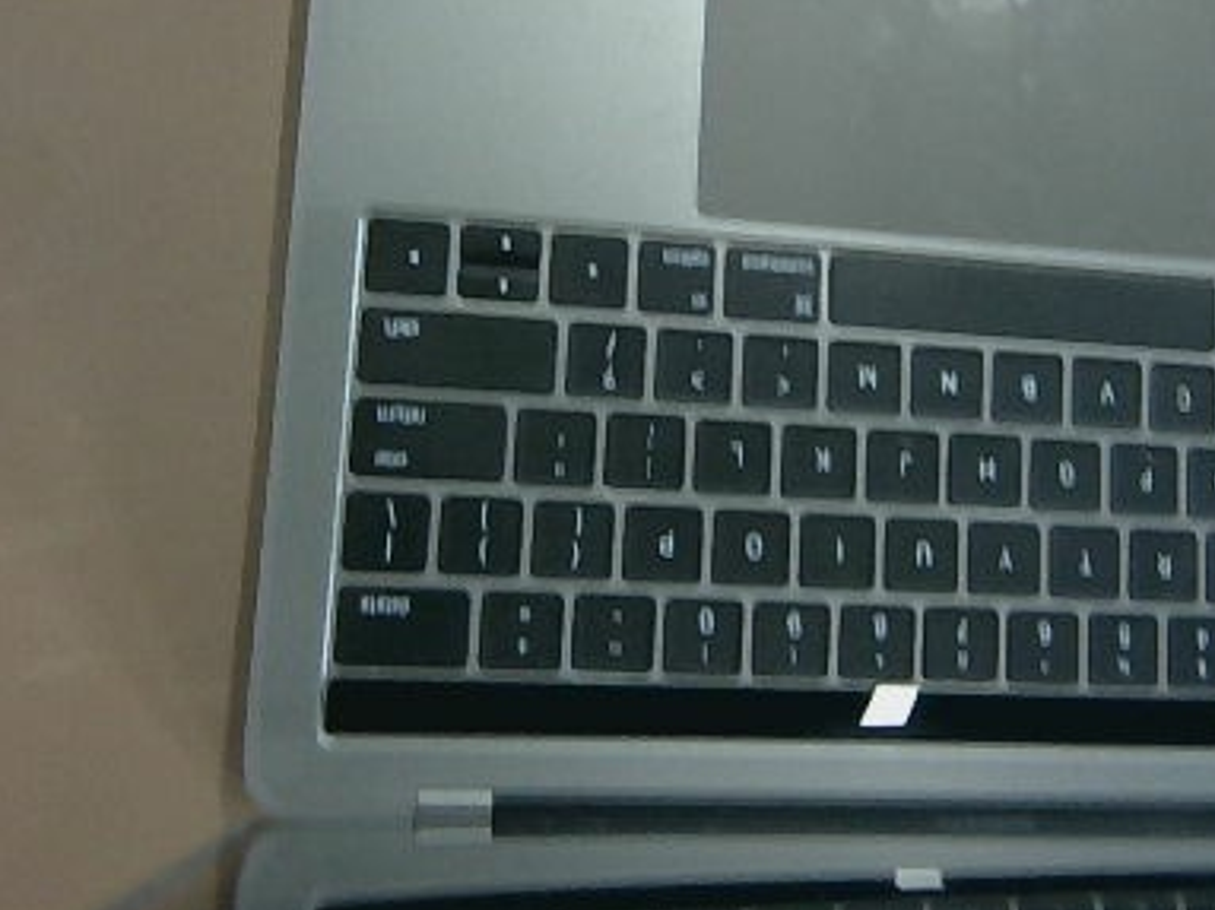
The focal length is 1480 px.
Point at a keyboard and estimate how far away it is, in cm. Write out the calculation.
Pixel: (680, 483)
Edge pixels: (929, 735), (935, 257)
Size in the image = √((935 − 929)² + (735 − 257)²) = 478 px
Actual size ≈ 10.4 cm
Depth = focal length × actual size ÷ size in the image = 1480 × 10.4 ÷ 478 = 32.2 cm
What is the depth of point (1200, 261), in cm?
34.3
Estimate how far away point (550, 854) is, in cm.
29.4
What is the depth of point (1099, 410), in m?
0.333
